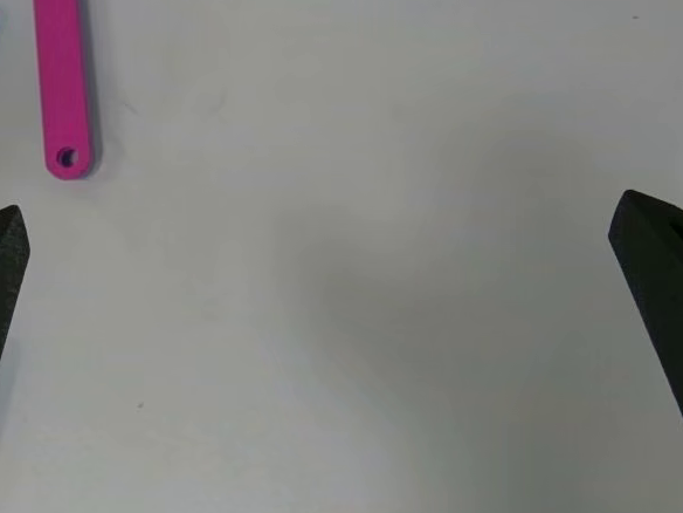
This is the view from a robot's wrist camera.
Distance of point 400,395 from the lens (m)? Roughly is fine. 0.30 metres.
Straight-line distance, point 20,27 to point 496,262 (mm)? 240 millimetres.
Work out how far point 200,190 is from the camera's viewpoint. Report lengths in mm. 322 millimetres.
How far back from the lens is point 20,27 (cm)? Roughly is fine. 34 centimetres.
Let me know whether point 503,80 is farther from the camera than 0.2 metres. Yep.
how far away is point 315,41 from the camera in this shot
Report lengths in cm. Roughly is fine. 34 centimetres.
